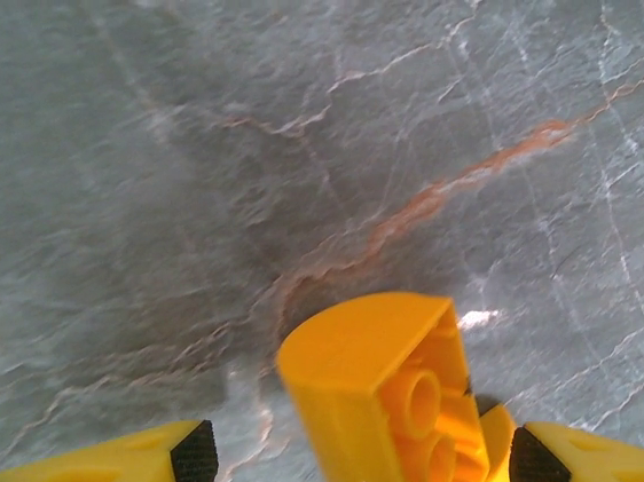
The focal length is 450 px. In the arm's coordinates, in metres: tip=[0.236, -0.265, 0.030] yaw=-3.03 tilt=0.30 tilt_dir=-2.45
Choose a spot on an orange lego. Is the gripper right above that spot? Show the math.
Orange lego: at (375, 369)
Where the gripper would land: (363, 442)
Error right in the picture ~ 0.000 m
Error up in the picture ~ 0.023 m
Picture right, in the arm's axes = (cos(yaw), sin(yaw)) = (cos(-3.03), sin(-3.03)) = (-0.994, -0.111)
Picture up, in the arm's axes = (-sin(yaw), cos(yaw)) = (0.111, -0.994)
Move = error right * picture right + error up * picture up = 0.000 * (-0.994, -0.111) + 0.023 * (0.111, -0.994) = (0.003, -0.023) m
Target = tip + move = (0.236, -0.265) + (0.003, -0.023) = (0.239, -0.288) m
Distance to move = sqrt(0.003**2 + (-0.023)**2) = 0.023 m
Lined up (within 0.02 m)? 0.023 >= 0.02, so no
